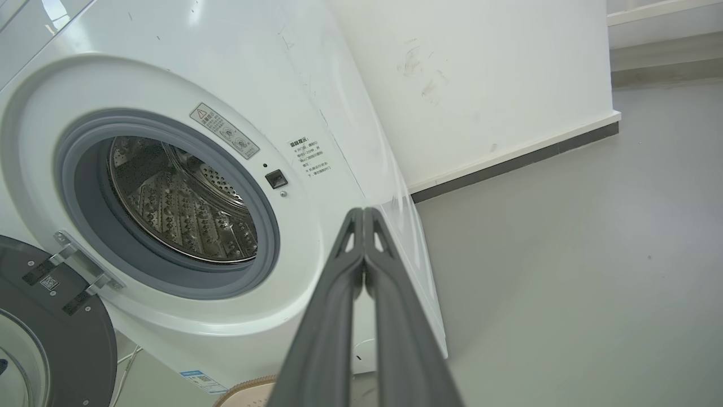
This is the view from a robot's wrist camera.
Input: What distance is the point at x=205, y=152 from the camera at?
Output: 34.8 cm
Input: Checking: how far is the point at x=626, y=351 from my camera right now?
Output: 43.5 cm
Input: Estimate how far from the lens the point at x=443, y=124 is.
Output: 90.4 cm
